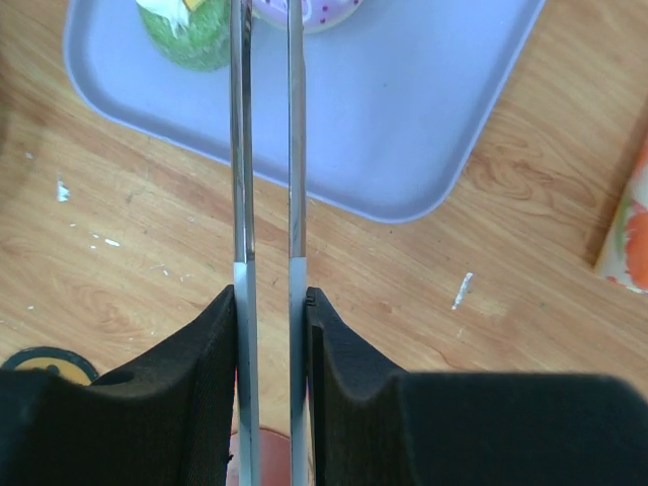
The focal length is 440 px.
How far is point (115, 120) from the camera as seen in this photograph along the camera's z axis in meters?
0.229

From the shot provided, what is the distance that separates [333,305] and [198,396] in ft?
0.674

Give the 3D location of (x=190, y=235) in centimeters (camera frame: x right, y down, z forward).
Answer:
(-8.2, -0.5, 26.3)

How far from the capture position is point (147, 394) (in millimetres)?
52

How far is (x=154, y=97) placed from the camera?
236 mm

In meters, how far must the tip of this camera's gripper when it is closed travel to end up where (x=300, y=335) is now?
0.026

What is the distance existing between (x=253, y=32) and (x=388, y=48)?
0.071m

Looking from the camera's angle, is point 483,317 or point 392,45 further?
point 483,317

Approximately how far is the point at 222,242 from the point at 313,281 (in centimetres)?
6.2

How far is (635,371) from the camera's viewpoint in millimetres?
293

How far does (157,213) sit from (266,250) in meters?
0.070

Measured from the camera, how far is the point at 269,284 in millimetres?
273

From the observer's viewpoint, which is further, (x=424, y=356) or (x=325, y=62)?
(x=424, y=356)

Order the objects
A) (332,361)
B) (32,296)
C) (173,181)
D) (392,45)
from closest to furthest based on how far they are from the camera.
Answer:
1. (332,361)
2. (392,45)
3. (173,181)
4. (32,296)

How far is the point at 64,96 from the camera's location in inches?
9.34

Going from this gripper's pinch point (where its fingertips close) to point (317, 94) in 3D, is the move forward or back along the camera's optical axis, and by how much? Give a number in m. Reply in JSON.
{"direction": "forward", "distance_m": 0.088}

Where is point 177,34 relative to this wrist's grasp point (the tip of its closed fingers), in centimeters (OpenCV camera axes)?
(-5.2, -11.7, 5.1)

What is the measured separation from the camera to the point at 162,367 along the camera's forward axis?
0.078m

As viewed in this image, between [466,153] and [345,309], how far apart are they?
0.117 meters

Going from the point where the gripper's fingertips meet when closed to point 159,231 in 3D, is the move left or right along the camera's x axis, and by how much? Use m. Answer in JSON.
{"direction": "left", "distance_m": 0.085}

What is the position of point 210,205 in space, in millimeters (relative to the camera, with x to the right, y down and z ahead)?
(-69, -23, 257)

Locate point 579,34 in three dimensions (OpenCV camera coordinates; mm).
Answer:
(131, -107, 231)

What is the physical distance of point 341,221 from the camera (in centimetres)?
26.1

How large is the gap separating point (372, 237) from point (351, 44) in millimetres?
108

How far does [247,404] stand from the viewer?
11.9cm

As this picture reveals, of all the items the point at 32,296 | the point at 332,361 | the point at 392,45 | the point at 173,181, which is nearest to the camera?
the point at 332,361
